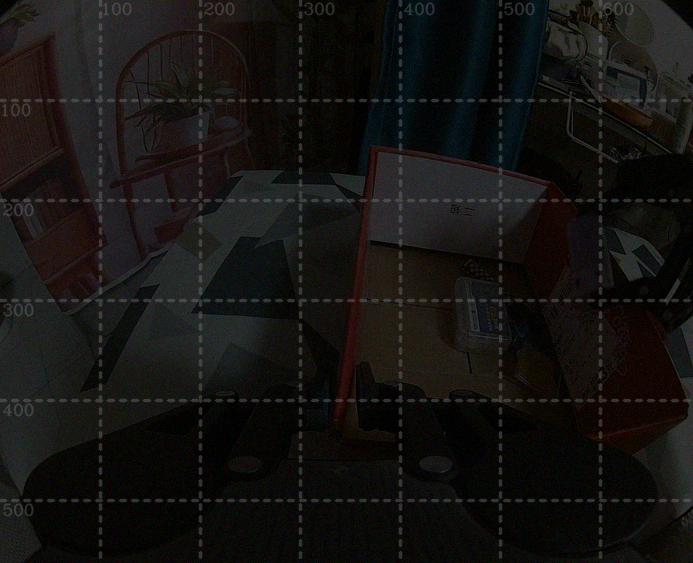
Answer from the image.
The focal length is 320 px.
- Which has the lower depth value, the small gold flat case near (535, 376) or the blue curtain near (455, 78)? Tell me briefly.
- It looks like the small gold flat case is nearer.
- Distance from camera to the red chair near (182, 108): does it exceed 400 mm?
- yes
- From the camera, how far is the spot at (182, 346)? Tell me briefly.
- The depth is 260 mm.
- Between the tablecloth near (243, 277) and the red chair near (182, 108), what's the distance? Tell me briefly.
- About 612 mm apart.
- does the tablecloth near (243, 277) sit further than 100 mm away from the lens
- yes
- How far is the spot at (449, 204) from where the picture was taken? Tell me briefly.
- The depth is 328 mm.
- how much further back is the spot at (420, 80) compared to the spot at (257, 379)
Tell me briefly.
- By about 319 mm.
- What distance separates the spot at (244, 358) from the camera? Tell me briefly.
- Somewhere near 260 mm.
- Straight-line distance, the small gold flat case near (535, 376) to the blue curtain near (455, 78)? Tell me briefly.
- They're about 598 mm apart.
